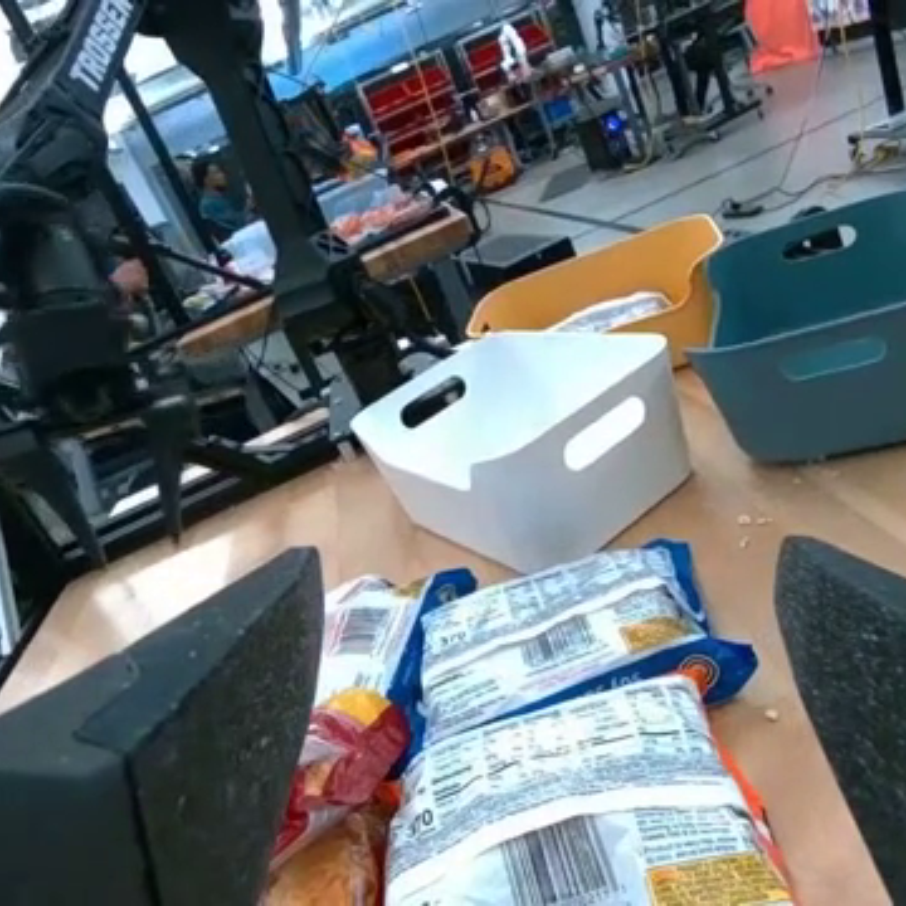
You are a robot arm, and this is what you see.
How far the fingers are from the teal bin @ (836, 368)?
34 cm.
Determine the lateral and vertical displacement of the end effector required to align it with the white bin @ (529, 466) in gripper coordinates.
2 cm right, 9 cm down.
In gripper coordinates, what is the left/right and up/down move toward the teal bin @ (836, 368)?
17 cm right, 4 cm down.
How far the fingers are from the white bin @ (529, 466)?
31 cm.
